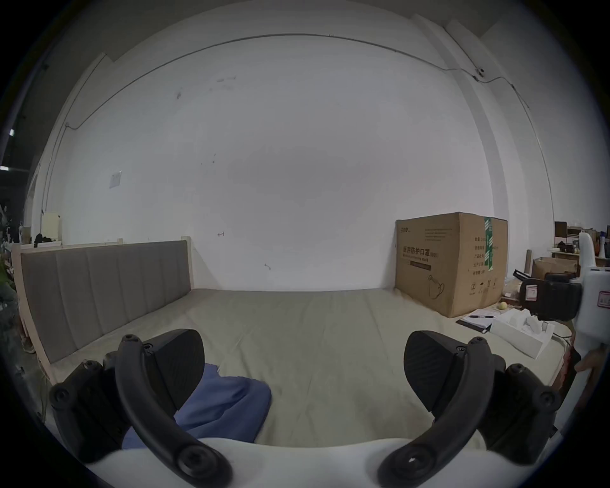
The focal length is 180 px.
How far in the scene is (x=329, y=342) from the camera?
56.1 centimetres

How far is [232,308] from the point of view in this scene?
0.845 meters

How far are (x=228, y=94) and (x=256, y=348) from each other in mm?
1803

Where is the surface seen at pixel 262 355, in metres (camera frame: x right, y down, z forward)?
(-0.133, 0.342, 0.479)

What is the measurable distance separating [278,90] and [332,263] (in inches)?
57.47

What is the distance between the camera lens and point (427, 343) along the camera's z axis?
0.063 m

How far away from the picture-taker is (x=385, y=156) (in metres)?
1.163

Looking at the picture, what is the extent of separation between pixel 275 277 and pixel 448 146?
1884 millimetres

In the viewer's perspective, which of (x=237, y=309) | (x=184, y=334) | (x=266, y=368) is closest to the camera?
(x=184, y=334)

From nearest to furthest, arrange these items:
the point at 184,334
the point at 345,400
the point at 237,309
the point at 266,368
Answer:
the point at 184,334, the point at 345,400, the point at 266,368, the point at 237,309

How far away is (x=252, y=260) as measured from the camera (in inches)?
46.35

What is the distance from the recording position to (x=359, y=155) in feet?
3.810

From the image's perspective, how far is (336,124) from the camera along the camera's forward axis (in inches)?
45.14

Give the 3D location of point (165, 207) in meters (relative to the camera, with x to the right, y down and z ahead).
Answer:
(-1.109, -0.295, 1.132)

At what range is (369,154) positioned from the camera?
1.162 m

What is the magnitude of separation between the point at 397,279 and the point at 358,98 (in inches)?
58.74

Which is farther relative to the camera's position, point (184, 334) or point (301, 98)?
point (301, 98)

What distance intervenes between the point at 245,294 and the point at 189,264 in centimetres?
48.4

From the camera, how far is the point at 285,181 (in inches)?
45.65

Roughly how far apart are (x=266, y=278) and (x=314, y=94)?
1.484 metres

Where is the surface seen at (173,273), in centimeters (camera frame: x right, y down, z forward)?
(-80.9, 17.5, 90.8)

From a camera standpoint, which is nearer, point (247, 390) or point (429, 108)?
point (247, 390)
